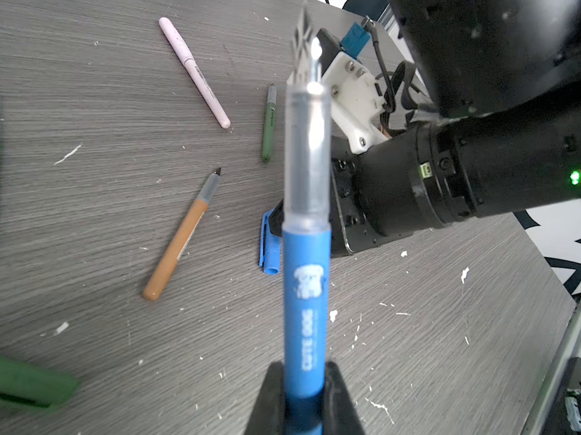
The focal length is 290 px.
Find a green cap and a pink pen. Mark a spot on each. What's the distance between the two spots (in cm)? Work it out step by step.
Green cap: at (4, 381), depth ≈ 13.8 cm
Pink pen: at (195, 72), depth ≈ 30.2 cm
Gap in the image plane ≈ 22.1 cm
Depth gap = 30.2 - 13.8 = 16.4 cm
Total distance = √(gap in the image plane² + depth gap²) = √(22.1² + 16.4²) = 27.5 cm
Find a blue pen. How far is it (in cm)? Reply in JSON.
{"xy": [304, 282], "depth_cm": 6.3}
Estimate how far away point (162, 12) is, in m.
0.336
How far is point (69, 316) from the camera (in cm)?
16.8
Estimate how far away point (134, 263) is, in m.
0.198
